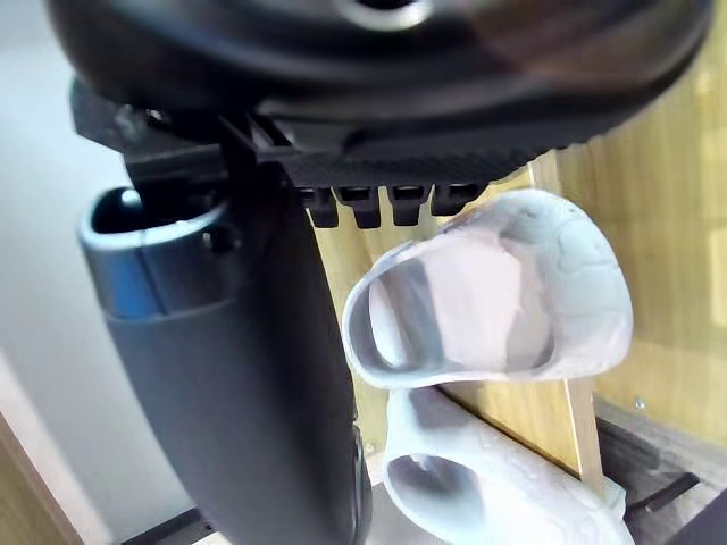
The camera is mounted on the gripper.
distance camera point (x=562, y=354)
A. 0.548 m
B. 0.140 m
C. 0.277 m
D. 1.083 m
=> B
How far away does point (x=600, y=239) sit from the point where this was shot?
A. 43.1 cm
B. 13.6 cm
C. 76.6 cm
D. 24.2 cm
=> B
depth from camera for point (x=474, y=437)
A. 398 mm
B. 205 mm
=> B
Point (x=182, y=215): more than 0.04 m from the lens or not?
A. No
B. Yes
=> B
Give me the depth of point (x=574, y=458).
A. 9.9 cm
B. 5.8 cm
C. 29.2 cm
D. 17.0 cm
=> D
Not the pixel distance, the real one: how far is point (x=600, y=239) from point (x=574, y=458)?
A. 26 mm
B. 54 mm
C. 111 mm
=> C
